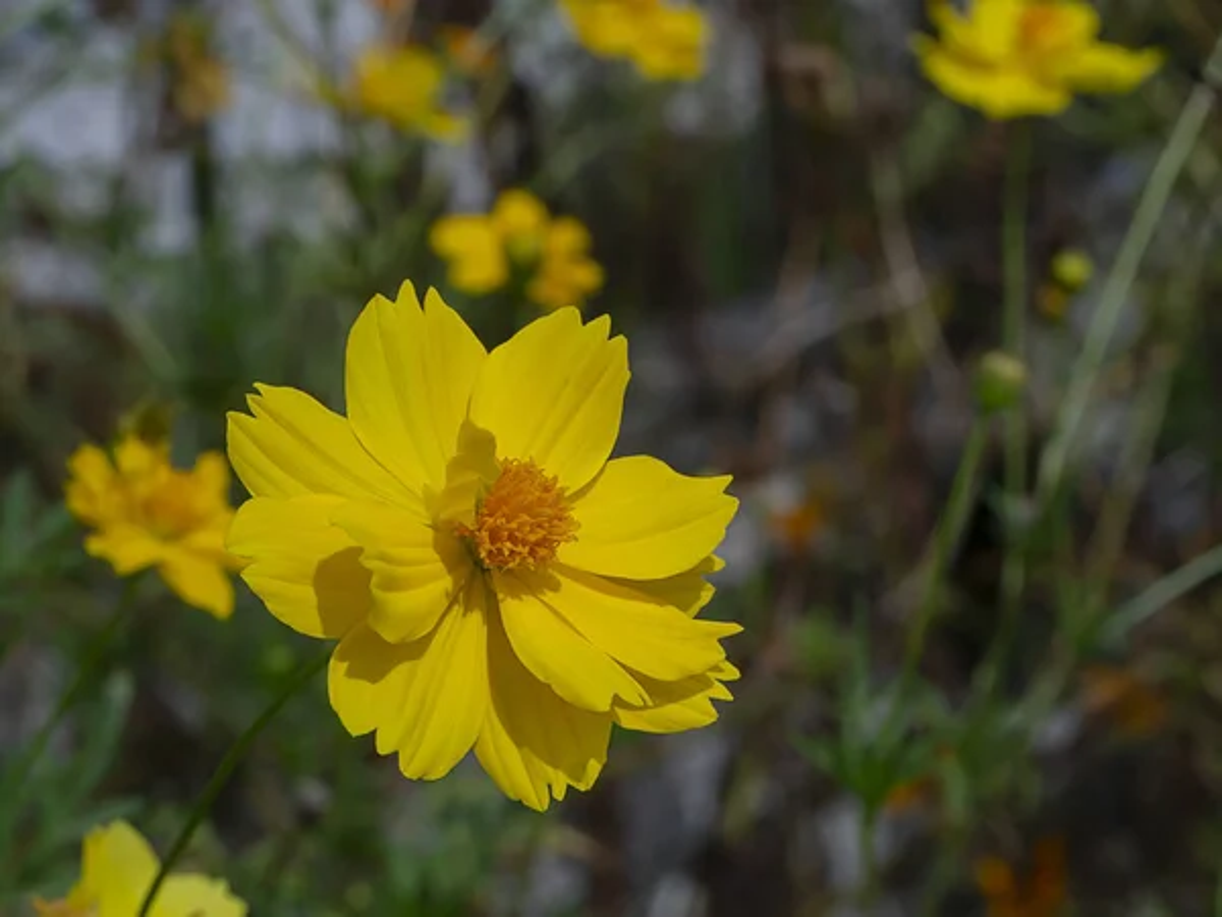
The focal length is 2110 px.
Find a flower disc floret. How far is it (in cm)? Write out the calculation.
Position in the image: (520, 520)
Edge pixels: (487, 567), (550, 475)
Span in pixels = √((550 − 487)² + (567 − 475)²) = 112 px
Real span ≈ 1.1 cm
Distance = focal length × real span / span in pixels = 2110 × 1.1 / 112 = 20.7 cm
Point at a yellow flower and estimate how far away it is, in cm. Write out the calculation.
Position in the image: (485, 549)
Edge pixels: (261, 386), (689, 728)
Span in pixels = √((689 − 261)² + (728 − 386)²) = 548 px
Real span ≈ 5.1 cm
Distance = focal length × real span / span in pixels = 2110 × 5.1 / 548 = 19.6 cm
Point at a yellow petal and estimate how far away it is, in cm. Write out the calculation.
Position in the image: (410, 384)
Edge pixels: (410, 284), (412, 490)
Span in pixels = √((412 − 410)² + (490 − 284)²) = 206 px
Real span ≈ 1.9 cm
Distance = focal length × real span / span in pixels = 2110 × 1.9 / 206 = 19.5 cm
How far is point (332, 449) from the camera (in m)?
0.191
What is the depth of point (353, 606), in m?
0.187
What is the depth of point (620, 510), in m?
0.207
